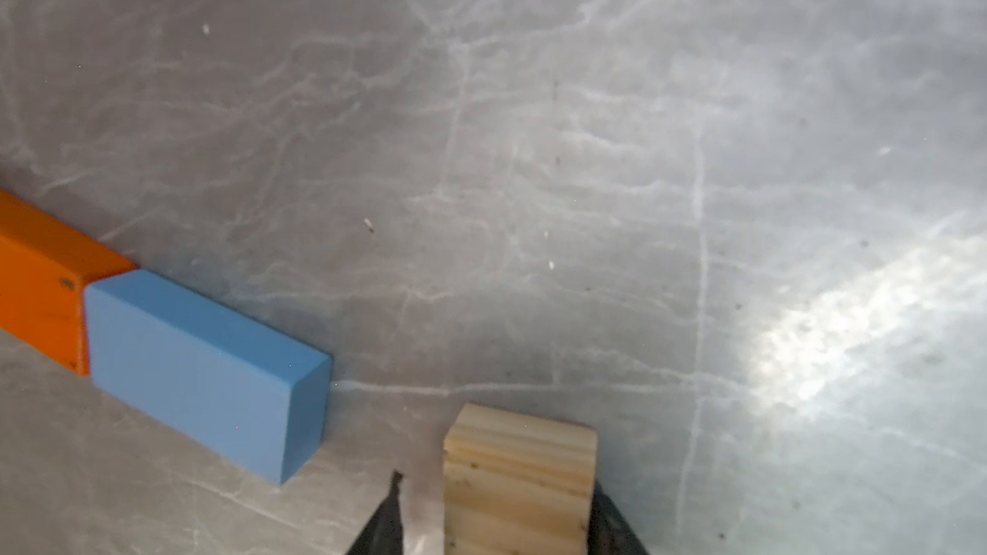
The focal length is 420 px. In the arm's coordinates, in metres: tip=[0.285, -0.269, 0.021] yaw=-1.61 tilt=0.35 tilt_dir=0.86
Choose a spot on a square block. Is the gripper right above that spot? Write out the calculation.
Square block: pixel (517, 498)
Going straight down, the gripper lands at: (499, 519)
Gap right in the image ≈ 0.005 m
Gap up in the image ≈ 0.013 m
Image right, in the arm's axes = (cos(yaw), sin(yaw)) = (cos(-1.61), sin(-1.61)) = (-0.039, -0.999)
Image up, in the arm's axes = (-sin(yaw), cos(yaw)) = (0.999, -0.039)
Move = gap right × image right + gap up × image up = 0.005 × (-0.039, -0.999) + 0.013 × (0.999, -0.039) = (0.013, -0.006) m
Target = tip + move = (0.285, -0.269) + (0.013, -0.006) = (0.298, -0.275) m
Length of the move = √(0.013² + (-0.006)²) = 0.014 m
Lined up (within 0.02 m)? 0.014 < 0.02, so yes
